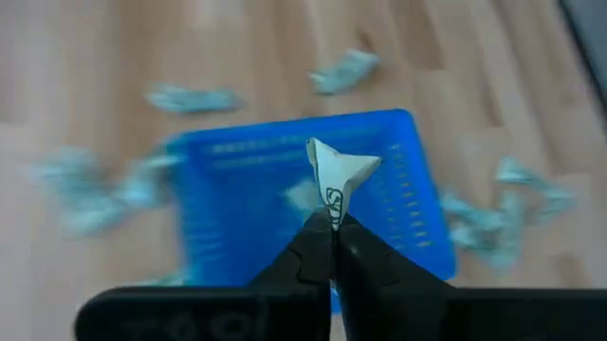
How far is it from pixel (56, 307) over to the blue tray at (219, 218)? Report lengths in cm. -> 10 centimetres
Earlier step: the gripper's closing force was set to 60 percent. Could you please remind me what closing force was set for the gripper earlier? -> 60 percent
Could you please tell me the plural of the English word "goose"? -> It is "geese"
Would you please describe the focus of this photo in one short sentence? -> The photo is quite blurry, especially around the tabletop.
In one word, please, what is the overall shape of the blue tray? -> Rectangular
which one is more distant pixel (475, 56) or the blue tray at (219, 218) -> pixel (475, 56)
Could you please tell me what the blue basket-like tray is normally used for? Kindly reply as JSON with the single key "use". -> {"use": "holding and organising small items"}
